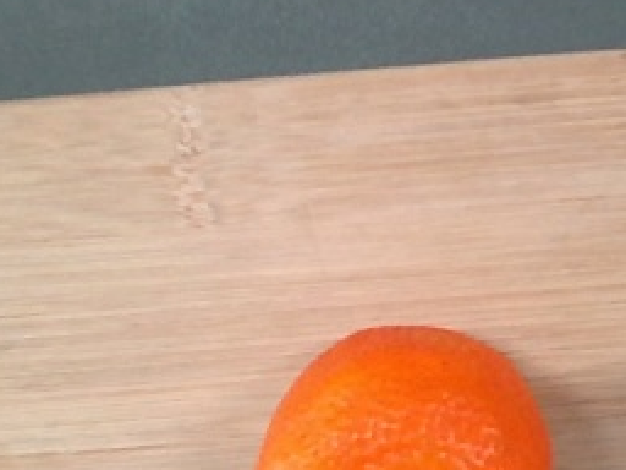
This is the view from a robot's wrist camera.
viewer distance to the point at column 490, row 358:
21.8 cm
viewer distance to the point at column 162, row 47:
26.3 cm
viewer distance to the point at column 368, row 410:
19.6 cm
